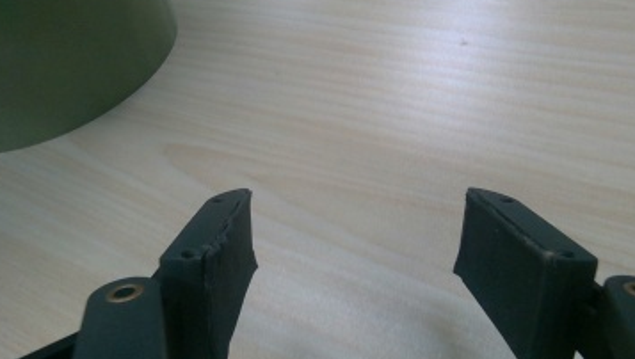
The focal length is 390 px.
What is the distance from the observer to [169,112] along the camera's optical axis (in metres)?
0.205

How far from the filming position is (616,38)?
199 mm

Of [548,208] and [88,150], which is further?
[88,150]

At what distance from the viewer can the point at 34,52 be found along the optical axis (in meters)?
0.172

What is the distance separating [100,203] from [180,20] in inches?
5.76

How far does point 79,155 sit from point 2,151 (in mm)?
46

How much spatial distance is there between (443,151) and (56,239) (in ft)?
0.561

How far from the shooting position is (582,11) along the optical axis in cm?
21.5

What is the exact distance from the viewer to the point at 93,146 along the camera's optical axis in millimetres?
196

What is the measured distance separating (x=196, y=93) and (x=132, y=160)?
2.01 inches

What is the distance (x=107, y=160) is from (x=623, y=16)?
28.1 centimetres

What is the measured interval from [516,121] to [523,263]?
123mm

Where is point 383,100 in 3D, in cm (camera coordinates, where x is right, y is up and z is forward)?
(3.2, 3.9, 19.1)

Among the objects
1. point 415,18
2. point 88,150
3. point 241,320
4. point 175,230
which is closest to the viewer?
point 241,320

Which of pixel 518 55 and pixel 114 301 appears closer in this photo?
pixel 114 301

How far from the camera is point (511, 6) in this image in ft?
0.743

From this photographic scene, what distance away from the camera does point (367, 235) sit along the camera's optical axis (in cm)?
14.8

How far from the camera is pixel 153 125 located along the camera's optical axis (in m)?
0.200

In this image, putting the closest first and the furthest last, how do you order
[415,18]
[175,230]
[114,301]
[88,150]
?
1. [114,301]
2. [175,230]
3. [88,150]
4. [415,18]

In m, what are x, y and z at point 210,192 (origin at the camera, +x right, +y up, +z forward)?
(-0.047, -0.006, 0.170)

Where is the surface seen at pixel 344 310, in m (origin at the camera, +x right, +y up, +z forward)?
(0.009, -0.045, 0.133)

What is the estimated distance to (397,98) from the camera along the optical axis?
191mm

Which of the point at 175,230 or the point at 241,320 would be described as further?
the point at 175,230
